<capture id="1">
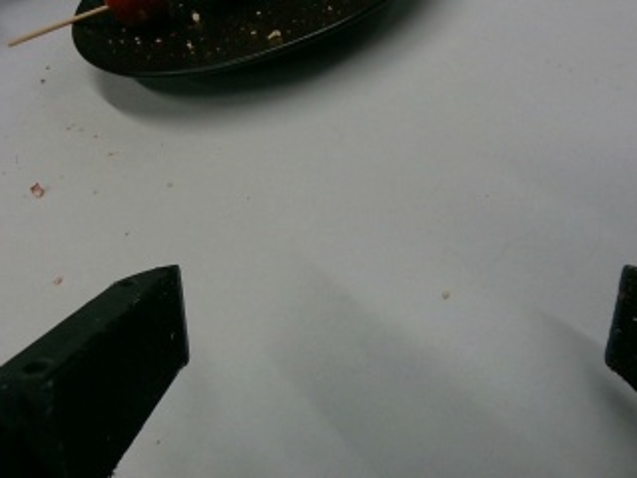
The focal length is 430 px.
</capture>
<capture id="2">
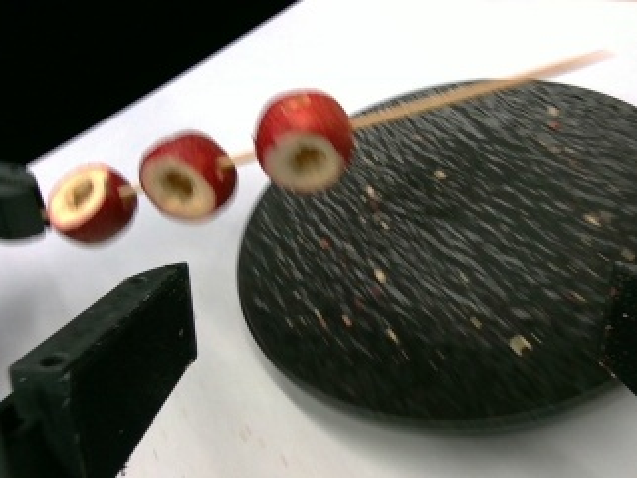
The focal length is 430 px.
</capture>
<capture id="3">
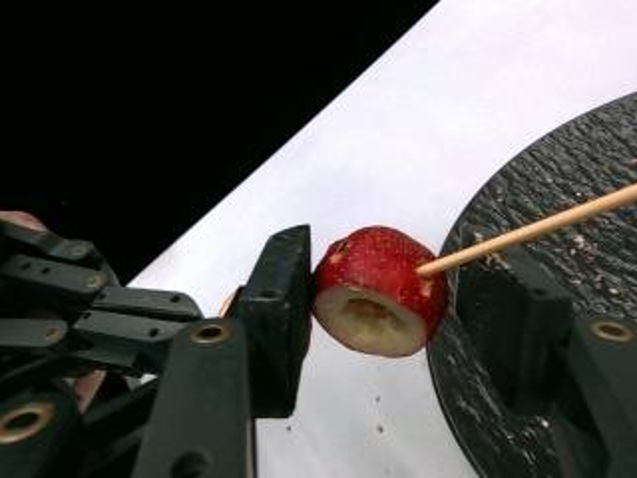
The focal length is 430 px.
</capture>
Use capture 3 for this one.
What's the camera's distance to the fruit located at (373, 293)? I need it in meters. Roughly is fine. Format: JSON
{"estimate_m": 0.09}

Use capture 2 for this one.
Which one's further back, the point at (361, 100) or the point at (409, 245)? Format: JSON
{"estimate": "point at (361, 100)"}

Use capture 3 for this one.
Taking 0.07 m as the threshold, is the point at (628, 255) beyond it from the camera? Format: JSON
{"estimate": true}

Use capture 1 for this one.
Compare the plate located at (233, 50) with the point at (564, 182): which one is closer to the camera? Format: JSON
{"estimate": "point at (564, 182)"}

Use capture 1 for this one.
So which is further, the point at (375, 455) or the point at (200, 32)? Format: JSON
{"estimate": "point at (200, 32)"}

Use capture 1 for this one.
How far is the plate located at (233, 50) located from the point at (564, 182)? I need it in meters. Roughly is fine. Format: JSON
{"estimate_m": 0.15}

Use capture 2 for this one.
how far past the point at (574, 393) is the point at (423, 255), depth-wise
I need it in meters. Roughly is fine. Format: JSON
{"estimate_m": 0.07}

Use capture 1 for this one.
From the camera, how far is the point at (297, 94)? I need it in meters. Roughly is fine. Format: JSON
{"estimate_m": 0.19}

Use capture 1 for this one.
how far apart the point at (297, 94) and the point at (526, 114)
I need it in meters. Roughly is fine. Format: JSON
{"estimate_m": 0.10}

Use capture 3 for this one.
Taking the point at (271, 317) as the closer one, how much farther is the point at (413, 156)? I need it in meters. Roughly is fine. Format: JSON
{"estimate_m": 0.26}

